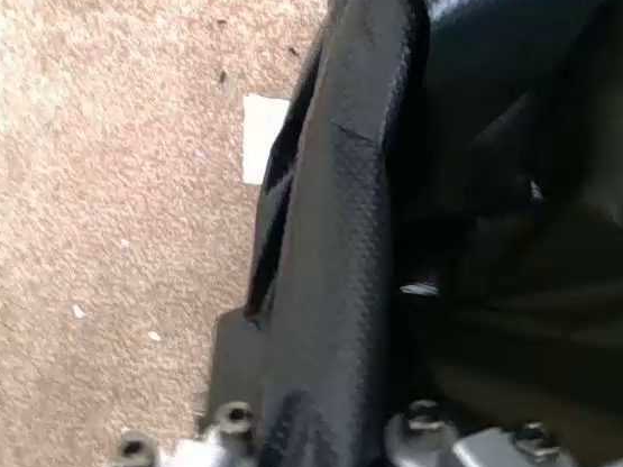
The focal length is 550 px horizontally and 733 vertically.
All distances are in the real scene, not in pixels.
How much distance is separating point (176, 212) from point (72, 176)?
0.072m

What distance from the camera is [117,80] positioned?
1.236ft

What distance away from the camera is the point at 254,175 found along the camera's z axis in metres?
0.383

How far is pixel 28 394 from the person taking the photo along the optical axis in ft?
1.052

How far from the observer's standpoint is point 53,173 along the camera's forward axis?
35.3cm

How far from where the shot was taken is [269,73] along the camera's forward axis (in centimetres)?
40.4

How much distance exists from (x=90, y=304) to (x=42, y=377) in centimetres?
4.4

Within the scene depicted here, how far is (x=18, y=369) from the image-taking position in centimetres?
32.2

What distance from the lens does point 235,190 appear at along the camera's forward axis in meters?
0.378

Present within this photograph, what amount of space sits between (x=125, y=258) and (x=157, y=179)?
47mm

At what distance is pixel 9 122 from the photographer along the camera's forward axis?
35.4 cm

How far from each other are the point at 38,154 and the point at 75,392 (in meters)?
0.123

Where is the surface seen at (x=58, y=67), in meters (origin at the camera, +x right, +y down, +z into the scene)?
(-0.177, -0.087, 0.370)

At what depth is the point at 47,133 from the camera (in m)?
0.358

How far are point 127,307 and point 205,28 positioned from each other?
0.539ft

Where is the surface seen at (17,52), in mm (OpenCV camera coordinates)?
(-205, -95, 366)

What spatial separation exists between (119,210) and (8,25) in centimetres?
13.1

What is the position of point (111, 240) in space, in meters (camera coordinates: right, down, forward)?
(-0.132, 0.004, 0.351)
